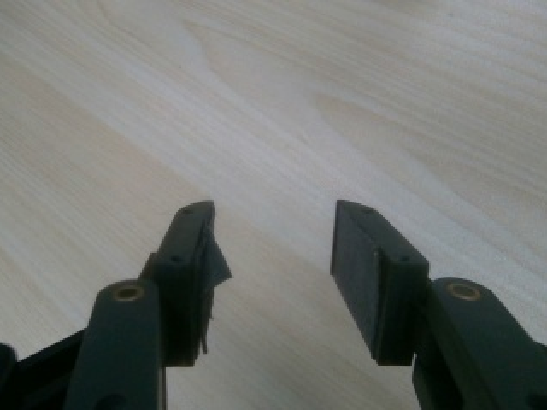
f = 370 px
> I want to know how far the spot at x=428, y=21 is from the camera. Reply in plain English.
I'd say 0.172 m.
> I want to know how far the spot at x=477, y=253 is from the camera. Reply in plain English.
I'd say 0.143 m.
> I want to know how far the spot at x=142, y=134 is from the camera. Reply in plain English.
I'd say 0.177 m.
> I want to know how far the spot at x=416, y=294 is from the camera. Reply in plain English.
I'd say 0.076 m.
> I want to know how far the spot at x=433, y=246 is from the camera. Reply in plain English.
I'd say 0.146 m.
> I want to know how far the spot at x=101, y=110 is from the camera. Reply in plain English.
I'd say 0.185 m.
